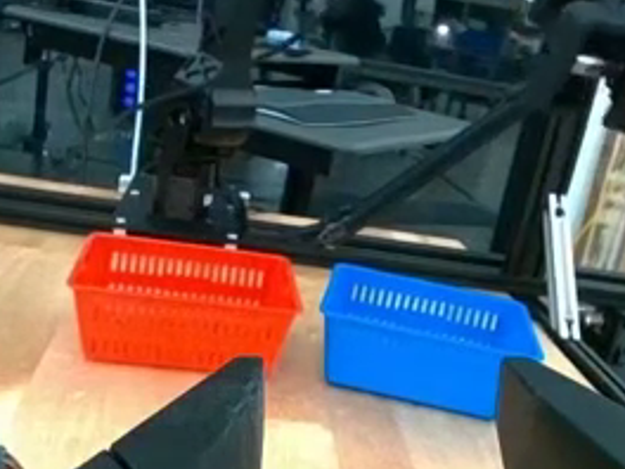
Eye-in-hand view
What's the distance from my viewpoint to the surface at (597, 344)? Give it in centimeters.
83.6 cm.
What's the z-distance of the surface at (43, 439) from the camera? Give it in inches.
16.4 in.
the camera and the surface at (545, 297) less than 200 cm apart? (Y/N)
Y.
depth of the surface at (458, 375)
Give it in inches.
20.4 in.
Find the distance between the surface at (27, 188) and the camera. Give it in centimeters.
80.7 cm.
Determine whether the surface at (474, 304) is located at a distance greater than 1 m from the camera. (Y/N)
N.
